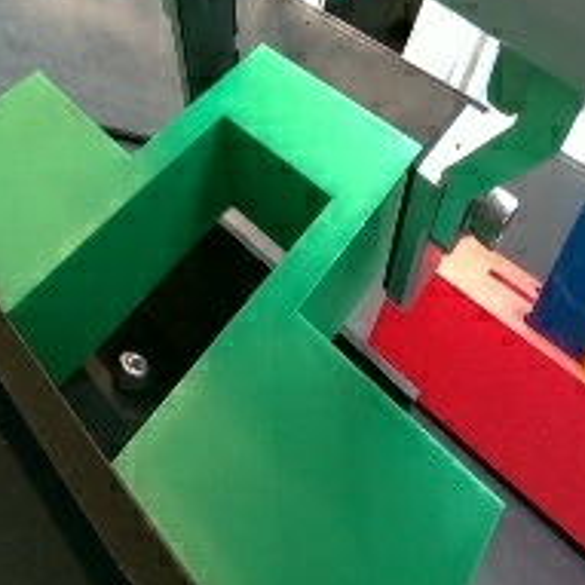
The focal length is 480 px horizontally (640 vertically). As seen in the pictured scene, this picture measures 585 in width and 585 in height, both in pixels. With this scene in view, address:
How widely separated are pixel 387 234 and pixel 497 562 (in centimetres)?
11.8

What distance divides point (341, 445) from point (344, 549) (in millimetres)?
15

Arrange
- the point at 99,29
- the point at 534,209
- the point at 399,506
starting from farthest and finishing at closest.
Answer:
1. the point at 534,209
2. the point at 99,29
3. the point at 399,506

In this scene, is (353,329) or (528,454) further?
(353,329)

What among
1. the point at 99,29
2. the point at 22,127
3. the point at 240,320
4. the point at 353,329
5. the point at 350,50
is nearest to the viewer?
the point at 240,320

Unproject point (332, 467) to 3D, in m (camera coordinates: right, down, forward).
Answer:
(0.008, 0.025, 0.093)

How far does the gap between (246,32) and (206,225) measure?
435 millimetres

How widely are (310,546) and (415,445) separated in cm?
2.6

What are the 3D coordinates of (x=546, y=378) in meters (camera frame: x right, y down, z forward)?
(0.119, 0.030, 0.229)

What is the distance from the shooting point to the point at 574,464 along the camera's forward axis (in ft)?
0.742

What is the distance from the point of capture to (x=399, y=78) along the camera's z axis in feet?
1.880

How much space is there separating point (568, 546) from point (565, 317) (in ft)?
0.274

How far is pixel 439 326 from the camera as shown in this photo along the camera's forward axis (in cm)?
25.2

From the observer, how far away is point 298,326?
0.358 ft

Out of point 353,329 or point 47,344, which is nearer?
point 47,344

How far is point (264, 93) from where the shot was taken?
0.149m

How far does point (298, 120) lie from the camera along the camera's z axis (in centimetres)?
14.3

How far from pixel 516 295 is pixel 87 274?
0.275 meters

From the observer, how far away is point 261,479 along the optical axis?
0.091 meters

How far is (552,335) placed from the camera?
25.5 centimetres

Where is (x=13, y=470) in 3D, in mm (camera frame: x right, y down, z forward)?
(-71, 34, 118)

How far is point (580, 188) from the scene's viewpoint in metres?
0.489

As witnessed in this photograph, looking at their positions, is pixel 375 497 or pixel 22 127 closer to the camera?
pixel 375 497
